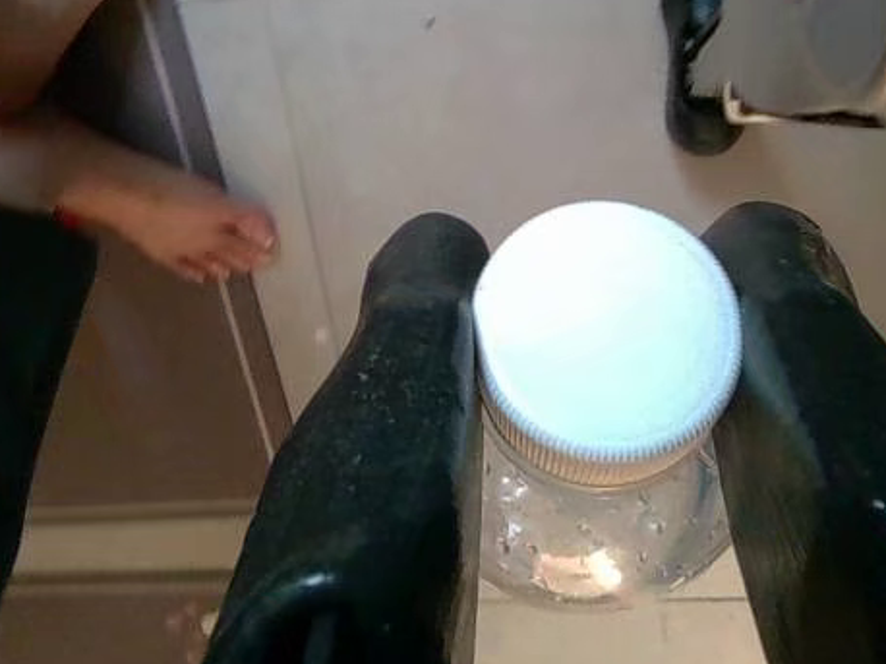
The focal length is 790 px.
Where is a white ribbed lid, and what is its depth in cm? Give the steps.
Pixel: (608, 308)
Opposite edges: (595, 201), (624, 482)
Apparent size = √((624 − 595)² + (482 − 201)²) = 282 px
Actual size ≈ 3.0 cm
Depth = focal length × actual size ÷ apparent size = 790 × 3.0 ÷ 282 = 8.4 cm
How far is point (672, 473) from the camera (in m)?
0.080
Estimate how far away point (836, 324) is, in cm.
7.1
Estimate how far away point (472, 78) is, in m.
0.624
